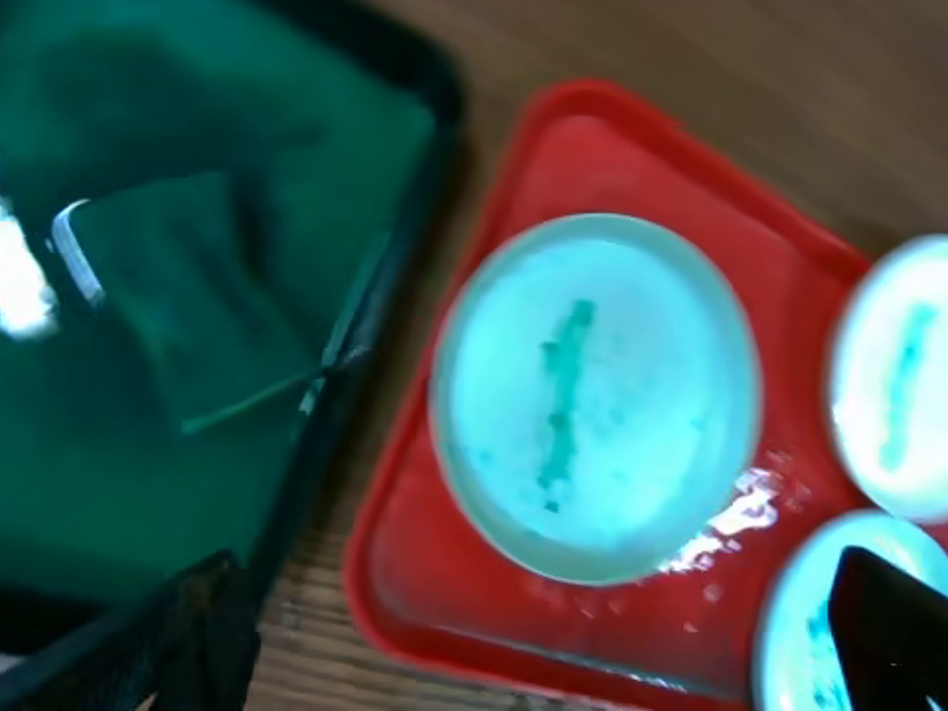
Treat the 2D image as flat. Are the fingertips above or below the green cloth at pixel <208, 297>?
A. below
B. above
A
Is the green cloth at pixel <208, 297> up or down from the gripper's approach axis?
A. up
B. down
B
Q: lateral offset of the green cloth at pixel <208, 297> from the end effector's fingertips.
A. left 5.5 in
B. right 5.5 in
A
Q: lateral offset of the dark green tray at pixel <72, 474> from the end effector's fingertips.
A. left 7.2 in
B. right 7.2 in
A
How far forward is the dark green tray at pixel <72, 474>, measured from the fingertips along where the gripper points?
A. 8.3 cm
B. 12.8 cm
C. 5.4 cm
B
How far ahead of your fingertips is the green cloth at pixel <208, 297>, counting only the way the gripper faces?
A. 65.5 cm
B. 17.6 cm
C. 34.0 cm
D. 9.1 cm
B
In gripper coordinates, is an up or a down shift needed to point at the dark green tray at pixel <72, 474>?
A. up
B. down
B
